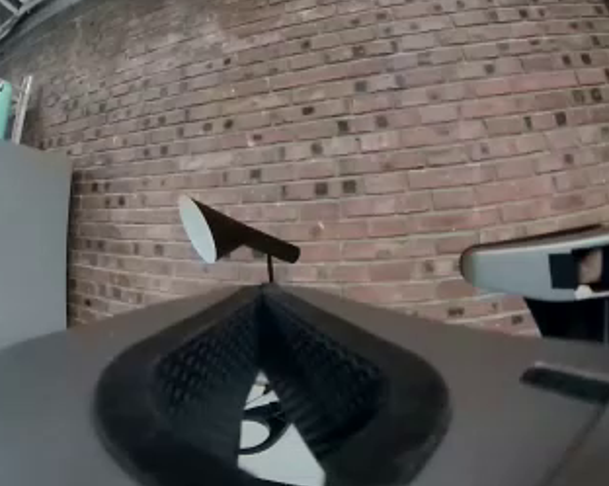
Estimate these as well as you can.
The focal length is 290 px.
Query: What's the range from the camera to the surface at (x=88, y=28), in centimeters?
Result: About 95.3 centimeters.
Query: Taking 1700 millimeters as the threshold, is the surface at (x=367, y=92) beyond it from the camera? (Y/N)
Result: N.
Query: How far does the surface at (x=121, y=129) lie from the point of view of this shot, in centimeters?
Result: About 93.6 centimeters.
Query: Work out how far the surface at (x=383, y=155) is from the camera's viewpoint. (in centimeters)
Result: About 78.9 centimeters.
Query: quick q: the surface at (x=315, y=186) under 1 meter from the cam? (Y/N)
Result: Y.
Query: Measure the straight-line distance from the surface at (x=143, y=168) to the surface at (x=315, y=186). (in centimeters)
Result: About 61.7 centimeters.
